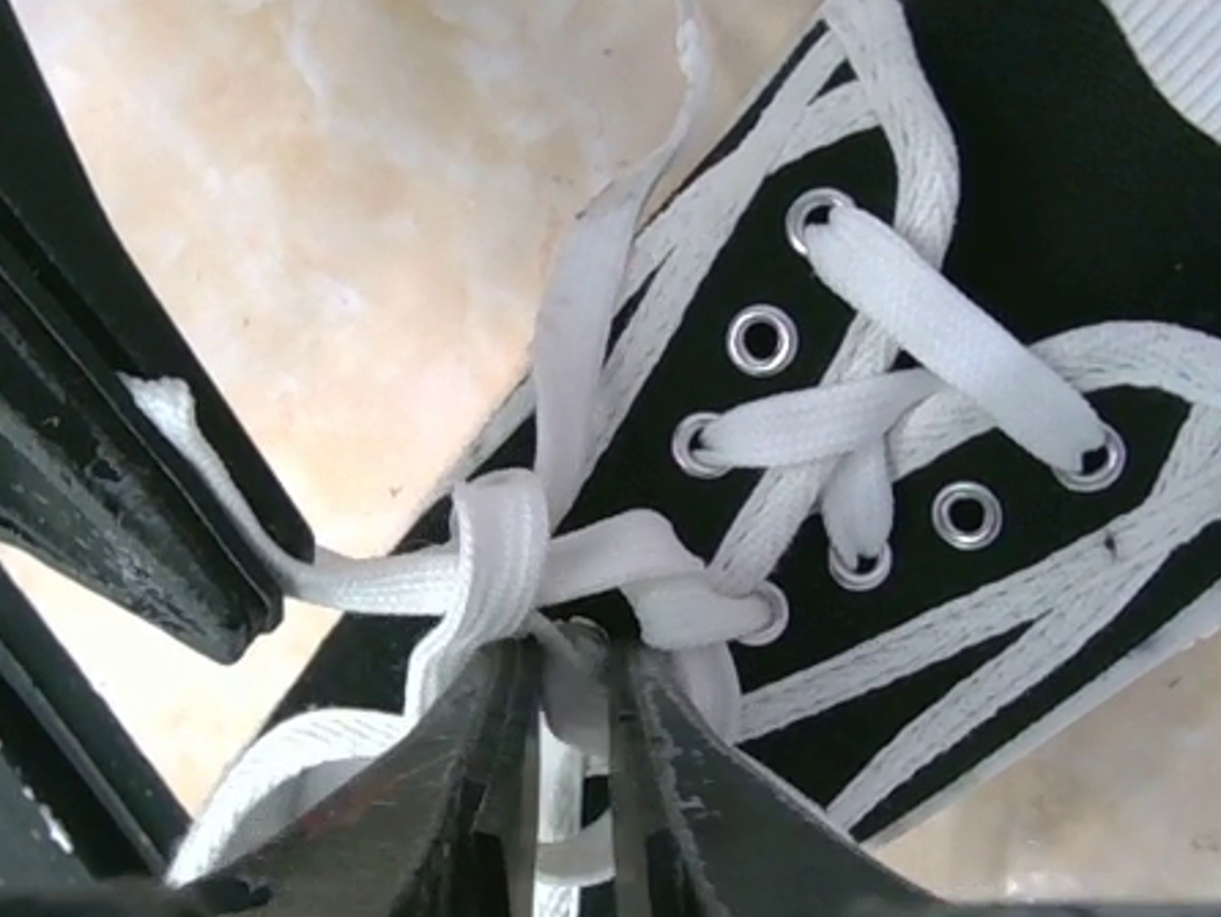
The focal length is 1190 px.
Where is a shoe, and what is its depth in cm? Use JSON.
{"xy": [1069, 288], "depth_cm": 13.9}
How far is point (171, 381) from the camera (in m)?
0.109
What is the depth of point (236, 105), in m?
0.239
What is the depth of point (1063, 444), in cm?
13.8
